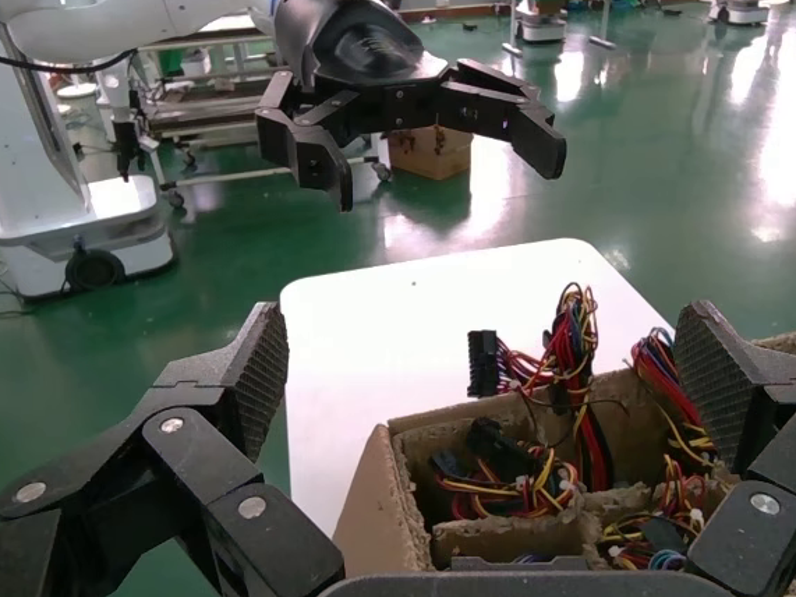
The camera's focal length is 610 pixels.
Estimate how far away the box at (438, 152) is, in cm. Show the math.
Physical size ≈ 43.3 cm
Edge pixels: (389, 152), (470, 152)
Apparent size = 470 − 389 = 81 px
Depth = focal length × physical size / apparent size = 610 × 43.3 / 81 = 326.1 cm
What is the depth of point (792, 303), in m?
2.085
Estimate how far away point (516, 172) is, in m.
3.156
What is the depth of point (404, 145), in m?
3.184
